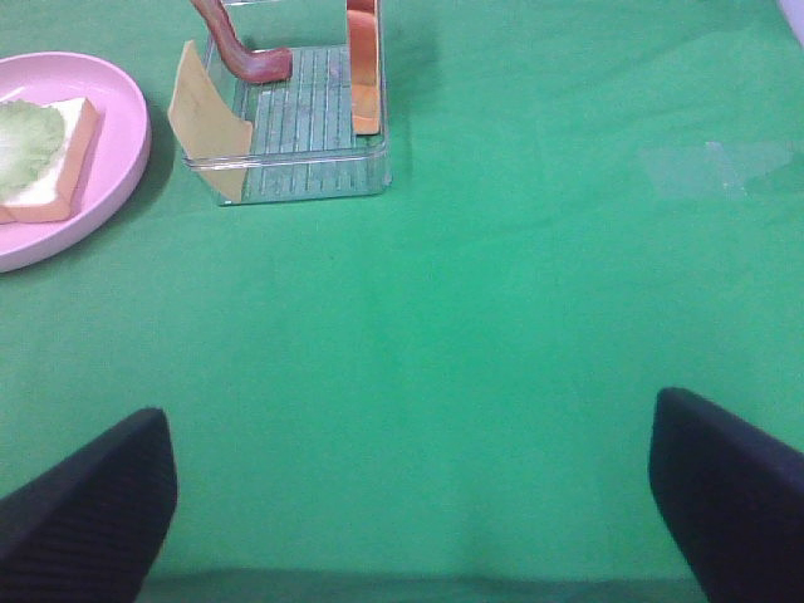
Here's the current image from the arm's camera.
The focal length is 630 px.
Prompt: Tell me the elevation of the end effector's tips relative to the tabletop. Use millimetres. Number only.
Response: 210

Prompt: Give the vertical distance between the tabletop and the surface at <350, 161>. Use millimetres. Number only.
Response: 25

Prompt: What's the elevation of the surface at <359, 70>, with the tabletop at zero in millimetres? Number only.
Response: 56

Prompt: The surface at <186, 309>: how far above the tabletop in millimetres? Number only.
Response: 0

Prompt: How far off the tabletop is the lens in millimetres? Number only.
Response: 327

